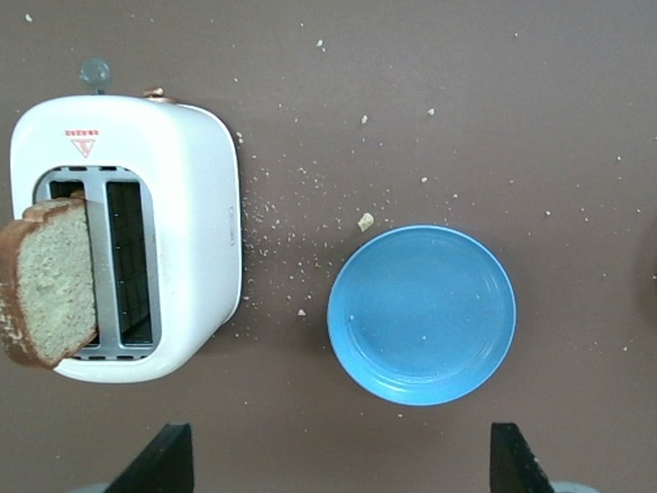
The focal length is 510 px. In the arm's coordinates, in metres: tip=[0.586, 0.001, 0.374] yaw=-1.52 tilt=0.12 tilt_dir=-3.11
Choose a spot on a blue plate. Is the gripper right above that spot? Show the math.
Blue plate: at (421, 307)
Spot straight below the gripper: (366, 228)
Offset right in the image ≈ 0.057 m
Offset up in the image ≈ -0.087 m
Image right, in the arm's axes = (cos(yaw), sin(yaw)) = (cos(-1.52), sin(-1.52)) = (0.051, -0.999)
Image up, in the arm's axes = (-sin(yaw), cos(yaw)) = (0.999, 0.051)
Move = offset right × image right + offset up × image up = 0.057 × (0.051, -0.999) + (-0.087) × (0.999, 0.051) = (-0.084, -0.061) m
New position = tip + move = (0.586, 0.001) + (-0.084, -0.061) = (0.502, -0.060) m
Length of the move = √((-0.084)² + (-0.061)²) = 0.104 m
Lined up (within 0.02 m)? 0.104 ≥ 0.02, so no
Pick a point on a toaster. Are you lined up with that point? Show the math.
Toaster: at (152, 161)
Spot straight below the gripper: (366, 228)
Offset right in the image ≈ -0.150 m
Offset up in the image ≈ 0.081 m
Image right, in the arm's axes = (cos(yaw), sin(yaw)) = (cos(-1.52), sin(-1.52)) = (0.051, -0.999)
Image up, in the arm's axes = (-sin(yaw), cos(yaw)) = (0.999, 0.051)
Move = offset right × image right + offset up × image up = -0.150 × (0.051, -0.999) + 0.081 × (0.999, 0.051) = (0.073, 0.154) m
New position = tip + move = (0.586, 0.001) + (0.073, 0.154) = (0.659, 0.155) m
Length of the move = √(0.073² + 0.154²) = 0.170 m
Lined up (within 0.02 m)? 0.170 ≥ 0.02, so no
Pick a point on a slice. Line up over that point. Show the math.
Slice: at (41, 292)
Spot straight below the gripper: (366, 228)
Offset right in the image ≈ -0.206 m
Offset up in the image ≈ 0.001 m
Image right, in the arm's axes = (cos(yaw), sin(yaw)) = (cos(-1.52), sin(-1.52)) = (0.051, -0.999)
Image up, in the arm's axes = (-sin(yaw), cos(yaw)) = (0.999, 0.051)
Move = offset right × image right + offset up × image up = -0.206 × (0.051, -0.999) + 0.001 × (0.999, 0.051) = (-0.010, 0.206) m
New position = tip + move = (0.586, 0.001) + (-0.010, 0.206) = (0.576, 0.207) m
Length of the move = √((-0.010)² + 0.206²) = 0.206 m
Lined up before the move (within 0.02 m)? 0.206 ≥ 0.02, so no
